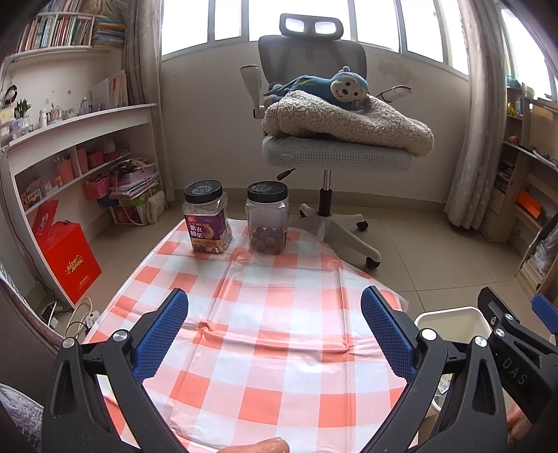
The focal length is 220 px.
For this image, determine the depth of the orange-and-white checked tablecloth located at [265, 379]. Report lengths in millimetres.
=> 271 mm
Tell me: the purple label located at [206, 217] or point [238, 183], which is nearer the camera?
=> the purple label located at [206, 217]
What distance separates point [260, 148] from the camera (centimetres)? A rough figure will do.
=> 127 cm
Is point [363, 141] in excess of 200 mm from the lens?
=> yes
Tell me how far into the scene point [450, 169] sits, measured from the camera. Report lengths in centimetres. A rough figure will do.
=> 112 cm
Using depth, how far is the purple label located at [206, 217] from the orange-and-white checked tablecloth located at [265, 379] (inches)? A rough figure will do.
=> 14 in
